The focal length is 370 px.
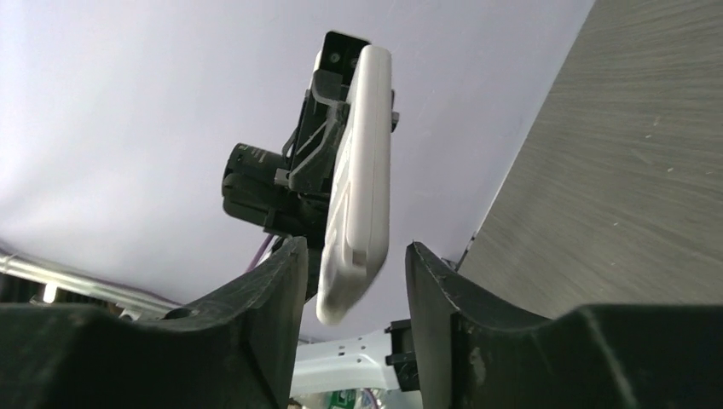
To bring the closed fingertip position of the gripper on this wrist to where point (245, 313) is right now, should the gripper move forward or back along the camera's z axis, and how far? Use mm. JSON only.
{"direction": "back", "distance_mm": 76}

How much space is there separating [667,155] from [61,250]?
999mm

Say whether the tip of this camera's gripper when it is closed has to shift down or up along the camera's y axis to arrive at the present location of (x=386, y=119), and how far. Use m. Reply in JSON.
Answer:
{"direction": "up", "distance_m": 0.054}

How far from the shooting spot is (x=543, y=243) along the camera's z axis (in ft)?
1.646

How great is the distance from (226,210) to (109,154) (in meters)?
0.483

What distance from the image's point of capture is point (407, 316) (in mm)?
831

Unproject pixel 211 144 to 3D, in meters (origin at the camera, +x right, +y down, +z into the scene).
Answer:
(-0.288, -0.116, 0.692)

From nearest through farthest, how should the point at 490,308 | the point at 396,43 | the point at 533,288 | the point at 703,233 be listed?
the point at 490,308 → the point at 703,233 → the point at 533,288 → the point at 396,43

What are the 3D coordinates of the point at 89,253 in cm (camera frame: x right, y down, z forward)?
(-55.9, 9.7, 74.2)

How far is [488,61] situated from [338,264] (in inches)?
26.27

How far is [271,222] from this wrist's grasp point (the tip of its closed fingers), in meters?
0.227

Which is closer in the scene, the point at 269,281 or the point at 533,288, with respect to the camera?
the point at 269,281

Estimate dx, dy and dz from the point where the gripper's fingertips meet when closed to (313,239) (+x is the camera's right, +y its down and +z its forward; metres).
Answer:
(-0.046, 0.017, 0.214)

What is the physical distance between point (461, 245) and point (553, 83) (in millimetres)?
355

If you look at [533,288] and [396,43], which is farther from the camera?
[396,43]

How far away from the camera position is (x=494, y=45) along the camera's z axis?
2.203 feet

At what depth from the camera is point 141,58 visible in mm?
641

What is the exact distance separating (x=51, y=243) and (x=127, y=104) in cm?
33.3

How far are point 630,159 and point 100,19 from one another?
819 millimetres

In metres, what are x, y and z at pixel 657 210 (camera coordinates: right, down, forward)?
(0.289, 0.004, 0.358)

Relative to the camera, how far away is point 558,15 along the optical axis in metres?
0.663

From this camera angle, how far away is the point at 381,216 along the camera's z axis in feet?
0.425

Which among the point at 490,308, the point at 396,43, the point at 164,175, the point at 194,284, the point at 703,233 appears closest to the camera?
the point at 490,308

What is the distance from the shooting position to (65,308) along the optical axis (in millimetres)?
34

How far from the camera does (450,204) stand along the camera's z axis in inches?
29.85

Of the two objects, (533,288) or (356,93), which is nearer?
(356,93)

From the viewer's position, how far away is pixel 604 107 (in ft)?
1.573
